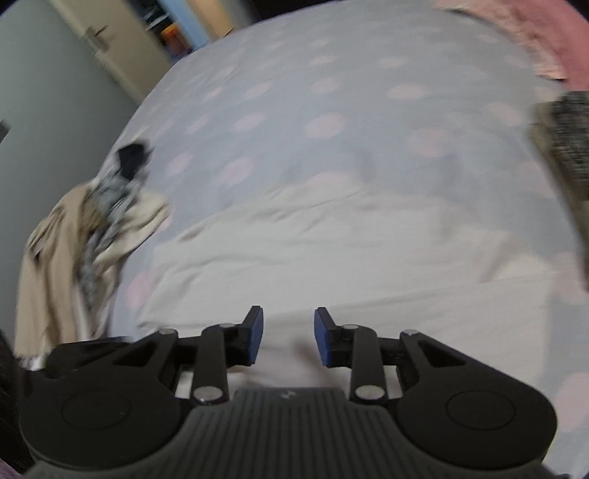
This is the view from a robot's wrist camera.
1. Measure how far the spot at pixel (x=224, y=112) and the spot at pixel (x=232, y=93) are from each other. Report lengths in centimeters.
10.1
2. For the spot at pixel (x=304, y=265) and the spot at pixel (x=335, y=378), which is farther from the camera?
spot at pixel (x=304, y=265)
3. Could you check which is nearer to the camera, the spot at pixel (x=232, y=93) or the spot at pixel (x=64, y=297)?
spot at pixel (x=64, y=297)
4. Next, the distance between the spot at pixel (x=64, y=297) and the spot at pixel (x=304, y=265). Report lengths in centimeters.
42.5
